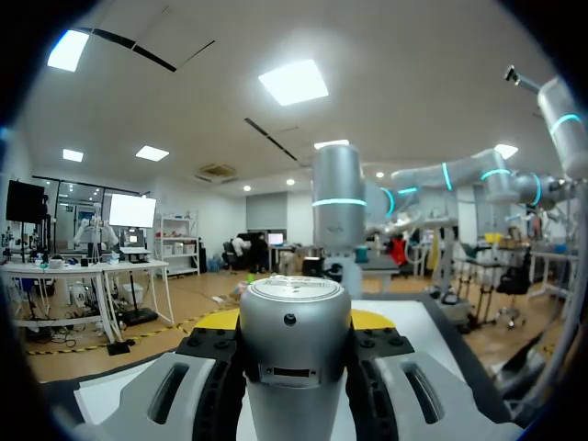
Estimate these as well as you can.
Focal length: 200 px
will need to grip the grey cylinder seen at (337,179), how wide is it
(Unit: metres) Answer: 0.089 m
